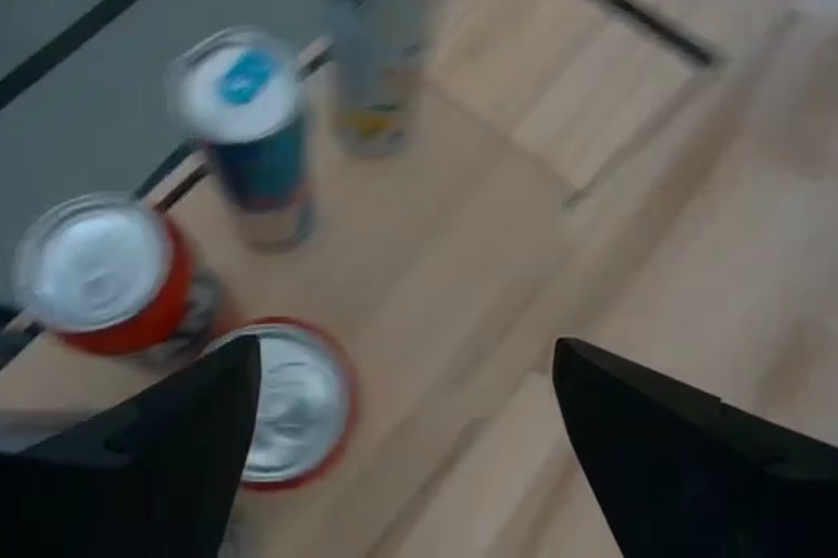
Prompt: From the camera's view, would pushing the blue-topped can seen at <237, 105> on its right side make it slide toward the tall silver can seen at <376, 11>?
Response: no

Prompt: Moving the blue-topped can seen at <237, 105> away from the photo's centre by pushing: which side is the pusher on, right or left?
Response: right

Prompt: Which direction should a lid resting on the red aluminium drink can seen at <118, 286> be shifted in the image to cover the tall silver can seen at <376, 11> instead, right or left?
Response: right

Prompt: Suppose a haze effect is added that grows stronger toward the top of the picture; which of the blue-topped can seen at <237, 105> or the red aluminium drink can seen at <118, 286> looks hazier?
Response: the blue-topped can

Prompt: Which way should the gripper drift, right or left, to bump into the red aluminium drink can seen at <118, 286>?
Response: left

